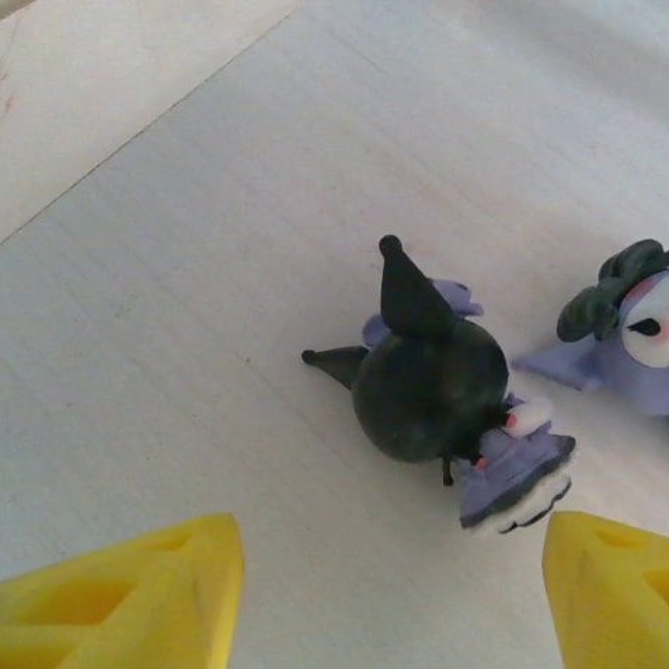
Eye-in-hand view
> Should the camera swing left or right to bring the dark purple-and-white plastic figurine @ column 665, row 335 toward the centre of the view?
Right
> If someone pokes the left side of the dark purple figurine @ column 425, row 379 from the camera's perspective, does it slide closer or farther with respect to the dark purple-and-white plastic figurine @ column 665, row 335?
Closer
